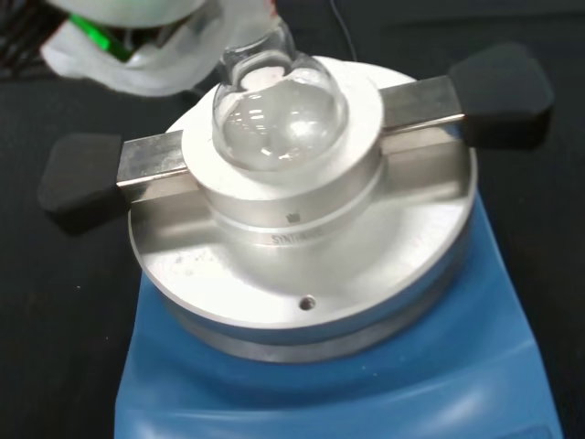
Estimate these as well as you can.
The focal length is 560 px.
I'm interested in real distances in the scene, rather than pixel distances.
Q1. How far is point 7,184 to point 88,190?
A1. Approximately 8.4 in.

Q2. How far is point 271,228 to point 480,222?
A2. Approximately 3.7 in.

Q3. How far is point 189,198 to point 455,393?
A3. Approximately 5.1 in.

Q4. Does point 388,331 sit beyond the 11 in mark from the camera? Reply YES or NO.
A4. NO.

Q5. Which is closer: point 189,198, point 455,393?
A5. Point 455,393.

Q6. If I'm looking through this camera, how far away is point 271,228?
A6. Approximately 8.3 in.

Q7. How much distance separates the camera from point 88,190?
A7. Approximately 8.8 in.

